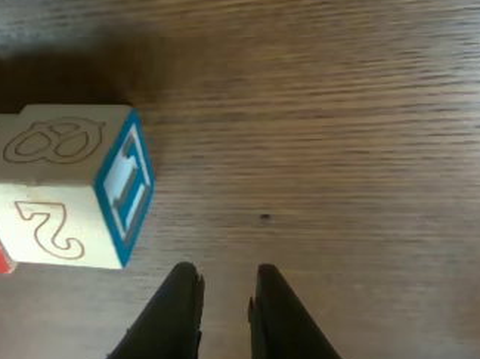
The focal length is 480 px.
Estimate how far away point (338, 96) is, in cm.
11.3
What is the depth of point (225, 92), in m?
0.117
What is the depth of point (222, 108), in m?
0.120
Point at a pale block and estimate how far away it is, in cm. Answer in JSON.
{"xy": [61, 179], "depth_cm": 10.2}
